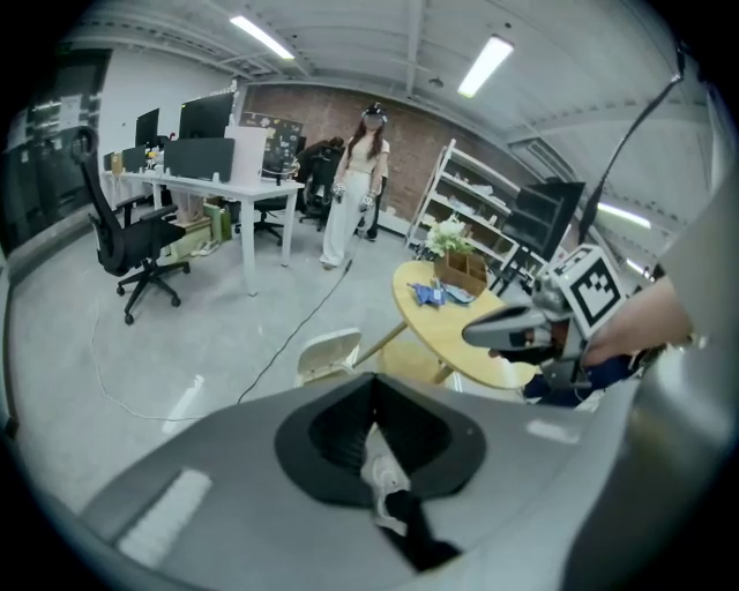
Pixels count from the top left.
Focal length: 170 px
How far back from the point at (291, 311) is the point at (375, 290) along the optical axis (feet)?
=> 1.8
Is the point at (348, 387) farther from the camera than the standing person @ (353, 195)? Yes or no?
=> No
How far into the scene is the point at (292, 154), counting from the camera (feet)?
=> 2.9
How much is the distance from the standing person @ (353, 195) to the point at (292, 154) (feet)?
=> 2.2
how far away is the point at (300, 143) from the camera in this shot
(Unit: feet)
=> 8.3
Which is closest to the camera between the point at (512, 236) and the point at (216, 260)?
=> point at (216, 260)
